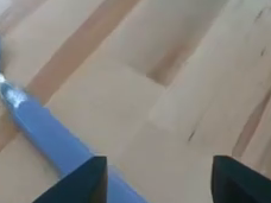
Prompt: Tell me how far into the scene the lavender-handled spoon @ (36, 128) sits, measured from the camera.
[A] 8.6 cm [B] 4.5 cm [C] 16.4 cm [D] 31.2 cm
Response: C

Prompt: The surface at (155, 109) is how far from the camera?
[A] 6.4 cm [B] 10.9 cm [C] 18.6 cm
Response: C

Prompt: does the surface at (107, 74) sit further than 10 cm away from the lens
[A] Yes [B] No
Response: A

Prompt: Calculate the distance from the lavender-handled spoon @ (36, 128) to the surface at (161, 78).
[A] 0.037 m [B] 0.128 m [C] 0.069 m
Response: C

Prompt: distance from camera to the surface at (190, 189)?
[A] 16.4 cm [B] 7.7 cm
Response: A

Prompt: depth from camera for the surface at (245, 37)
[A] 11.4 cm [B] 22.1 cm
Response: B

